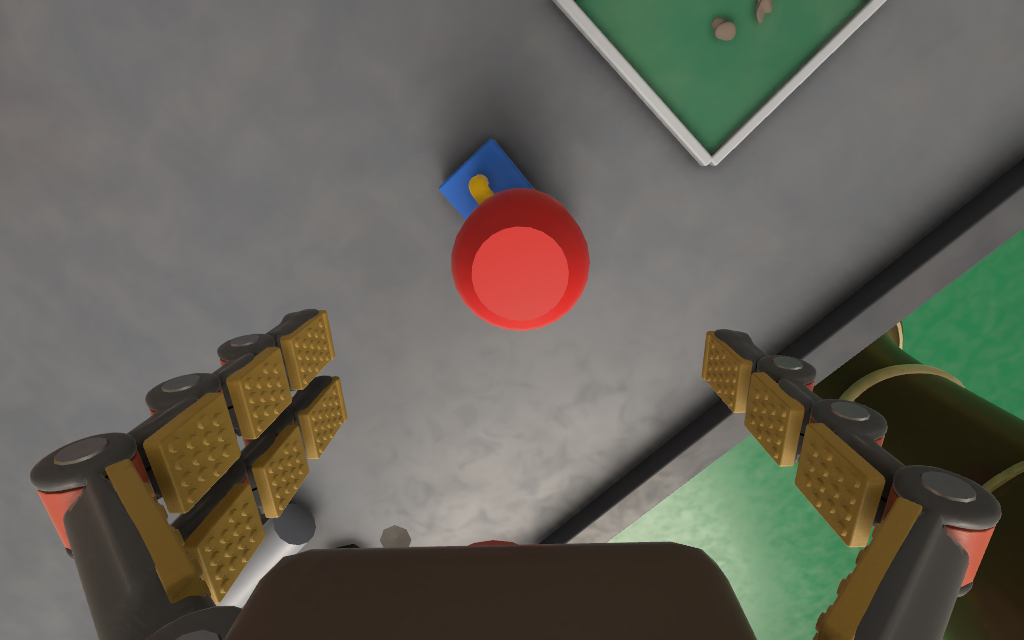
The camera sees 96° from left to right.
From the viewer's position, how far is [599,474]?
451 mm

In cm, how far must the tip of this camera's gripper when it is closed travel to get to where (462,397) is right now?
26.6

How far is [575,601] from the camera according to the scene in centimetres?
2.7

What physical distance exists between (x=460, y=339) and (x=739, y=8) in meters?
0.313

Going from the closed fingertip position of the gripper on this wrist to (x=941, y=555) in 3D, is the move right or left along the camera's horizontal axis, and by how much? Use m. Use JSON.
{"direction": "right", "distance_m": 0.069}

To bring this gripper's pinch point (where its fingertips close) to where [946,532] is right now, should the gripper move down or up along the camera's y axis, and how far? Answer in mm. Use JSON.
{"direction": "down", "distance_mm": 23}

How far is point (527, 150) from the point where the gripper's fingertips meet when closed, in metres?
0.229

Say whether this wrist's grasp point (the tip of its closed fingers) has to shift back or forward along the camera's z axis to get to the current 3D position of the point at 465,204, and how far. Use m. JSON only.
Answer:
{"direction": "forward", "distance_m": 0.167}

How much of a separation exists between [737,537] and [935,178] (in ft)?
5.221

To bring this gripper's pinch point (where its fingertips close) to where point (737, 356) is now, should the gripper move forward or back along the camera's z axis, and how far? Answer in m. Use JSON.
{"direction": "back", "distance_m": 0.026}

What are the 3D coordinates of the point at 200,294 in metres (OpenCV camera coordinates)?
(-0.266, -0.022, 0.394)

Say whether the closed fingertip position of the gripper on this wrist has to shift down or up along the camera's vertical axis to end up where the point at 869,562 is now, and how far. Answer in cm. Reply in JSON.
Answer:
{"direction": "down", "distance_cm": 2.4}

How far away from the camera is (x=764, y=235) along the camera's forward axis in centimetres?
36.7

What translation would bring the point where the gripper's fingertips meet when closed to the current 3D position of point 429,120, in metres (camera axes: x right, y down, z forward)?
(-0.064, -0.162, 0.174)

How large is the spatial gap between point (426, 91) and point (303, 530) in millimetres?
417

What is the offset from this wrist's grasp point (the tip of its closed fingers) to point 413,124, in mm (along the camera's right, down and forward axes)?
(-76, -160, 175)

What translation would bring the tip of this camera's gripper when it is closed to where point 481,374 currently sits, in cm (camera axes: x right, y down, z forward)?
(-3.0, 3.5, 24.7)

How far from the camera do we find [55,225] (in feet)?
1.232

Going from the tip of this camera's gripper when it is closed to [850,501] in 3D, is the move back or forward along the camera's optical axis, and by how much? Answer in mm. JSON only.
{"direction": "back", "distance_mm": 75}

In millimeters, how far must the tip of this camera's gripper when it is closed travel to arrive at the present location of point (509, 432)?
283
